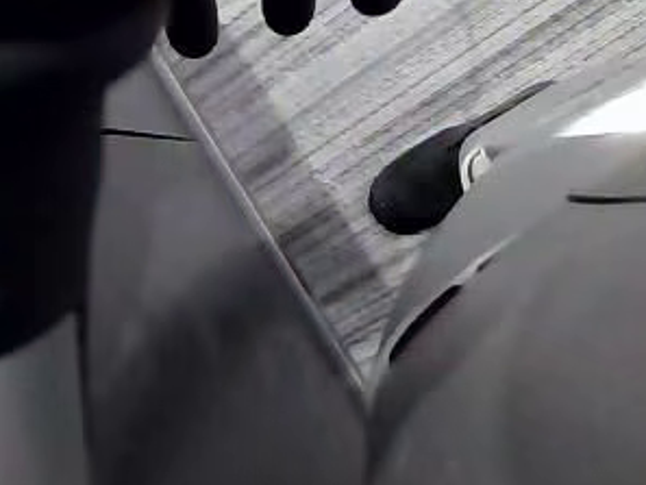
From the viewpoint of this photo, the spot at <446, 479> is 14.1 centimetres away.
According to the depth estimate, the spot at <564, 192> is 20.3 centimetres from the camera.
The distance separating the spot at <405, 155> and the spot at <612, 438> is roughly 51.5 centimetres.
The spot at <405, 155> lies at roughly 62.0 centimetres from the camera.
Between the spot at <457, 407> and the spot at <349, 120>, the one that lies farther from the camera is the spot at <349, 120>.
